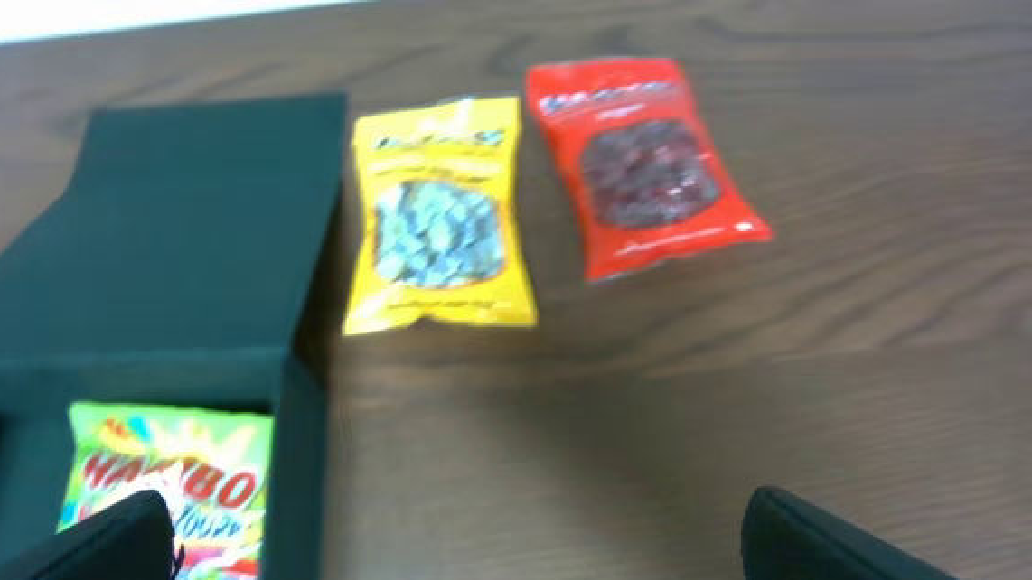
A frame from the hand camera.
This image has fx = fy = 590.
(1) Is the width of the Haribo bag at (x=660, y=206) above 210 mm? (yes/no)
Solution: No
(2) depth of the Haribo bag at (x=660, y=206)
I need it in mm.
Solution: Estimated at 354 mm.
